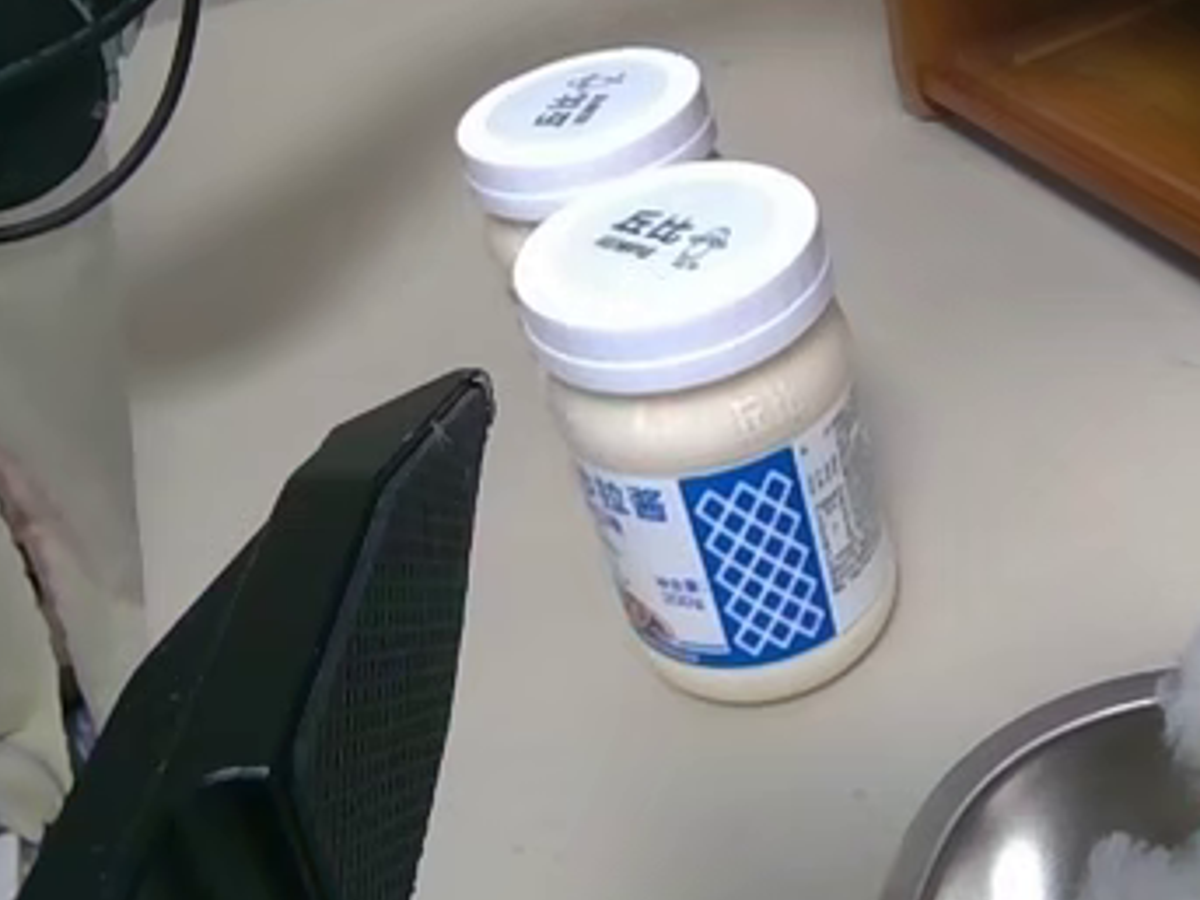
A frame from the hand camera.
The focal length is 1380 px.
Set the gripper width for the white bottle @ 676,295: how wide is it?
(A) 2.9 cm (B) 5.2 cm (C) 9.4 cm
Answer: (B) 5.2 cm
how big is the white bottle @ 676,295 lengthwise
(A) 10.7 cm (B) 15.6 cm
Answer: (A) 10.7 cm
